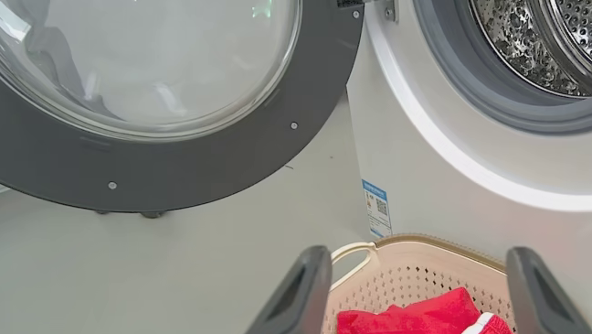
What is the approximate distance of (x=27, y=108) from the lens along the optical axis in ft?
1.460

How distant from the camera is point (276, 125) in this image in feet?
1.745

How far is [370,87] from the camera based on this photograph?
60.0cm

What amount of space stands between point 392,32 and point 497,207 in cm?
24.1

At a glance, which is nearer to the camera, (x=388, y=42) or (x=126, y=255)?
(x=388, y=42)

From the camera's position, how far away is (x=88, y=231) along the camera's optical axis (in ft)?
3.334

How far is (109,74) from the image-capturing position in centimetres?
44.0

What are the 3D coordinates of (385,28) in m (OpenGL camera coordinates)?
(0.107, 0.163, -0.566)

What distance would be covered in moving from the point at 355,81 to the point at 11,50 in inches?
14.30

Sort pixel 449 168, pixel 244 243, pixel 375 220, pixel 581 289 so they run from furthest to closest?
pixel 244 243
pixel 375 220
pixel 449 168
pixel 581 289

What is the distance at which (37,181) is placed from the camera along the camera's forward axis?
46.2 cm

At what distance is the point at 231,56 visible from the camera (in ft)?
1.583

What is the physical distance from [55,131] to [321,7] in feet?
0.905

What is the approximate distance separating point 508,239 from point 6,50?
481 millimetres

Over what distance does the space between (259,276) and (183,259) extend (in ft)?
0.537

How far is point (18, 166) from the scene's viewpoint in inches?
17.88

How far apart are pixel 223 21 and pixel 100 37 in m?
0.103

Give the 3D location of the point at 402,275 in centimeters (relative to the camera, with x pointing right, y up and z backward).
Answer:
(13.3, -13.8, -55.8)

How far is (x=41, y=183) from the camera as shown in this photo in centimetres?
46.4

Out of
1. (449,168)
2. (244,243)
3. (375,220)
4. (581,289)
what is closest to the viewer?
(581,289)

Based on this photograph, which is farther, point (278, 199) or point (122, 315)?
point (278, 199)

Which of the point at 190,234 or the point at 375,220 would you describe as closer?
the point at 375,220

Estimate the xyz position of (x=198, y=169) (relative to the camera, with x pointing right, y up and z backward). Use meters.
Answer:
(-0.099, -0.006, -0.514)
